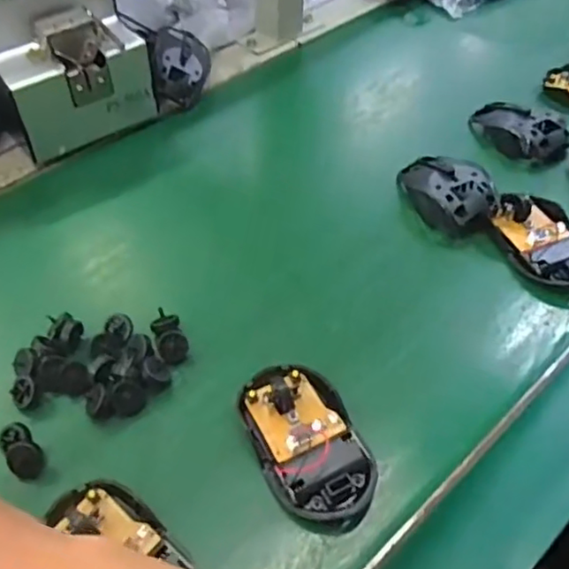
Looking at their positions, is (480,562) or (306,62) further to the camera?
(306,62)

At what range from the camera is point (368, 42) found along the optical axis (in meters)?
0.706

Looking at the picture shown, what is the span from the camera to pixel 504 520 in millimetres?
341

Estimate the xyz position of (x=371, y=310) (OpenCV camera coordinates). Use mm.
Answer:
(61, 18, 443)

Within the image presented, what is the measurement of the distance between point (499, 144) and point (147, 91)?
32.1cm

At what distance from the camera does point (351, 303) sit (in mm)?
446

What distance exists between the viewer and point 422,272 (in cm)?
46.4

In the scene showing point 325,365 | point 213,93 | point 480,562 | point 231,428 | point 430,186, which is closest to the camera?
point 480,562

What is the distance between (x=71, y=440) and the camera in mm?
365

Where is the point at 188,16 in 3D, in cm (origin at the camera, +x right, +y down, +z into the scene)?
(-10.6, -29.6, 65.9)

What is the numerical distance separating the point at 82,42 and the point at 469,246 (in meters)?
0.354

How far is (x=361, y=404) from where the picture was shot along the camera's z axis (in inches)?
15.41

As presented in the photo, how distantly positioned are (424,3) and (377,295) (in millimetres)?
456

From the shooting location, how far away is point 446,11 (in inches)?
28.30

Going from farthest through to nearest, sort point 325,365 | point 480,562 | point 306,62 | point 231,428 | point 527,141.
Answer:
1. point 306,62
2. point 527,141
3. point 325,365
4. point 231,428
5. point 480,562

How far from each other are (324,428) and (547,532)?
0.125m

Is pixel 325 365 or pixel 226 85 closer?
pixel 325 365

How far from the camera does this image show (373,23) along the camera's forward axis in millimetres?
719

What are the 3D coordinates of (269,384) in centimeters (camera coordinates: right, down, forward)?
(-0.9, 6.1, 38.1)

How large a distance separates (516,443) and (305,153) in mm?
331

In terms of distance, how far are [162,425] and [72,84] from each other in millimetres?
297

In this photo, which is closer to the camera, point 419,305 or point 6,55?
point 419,305

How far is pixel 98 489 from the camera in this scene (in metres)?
0.338
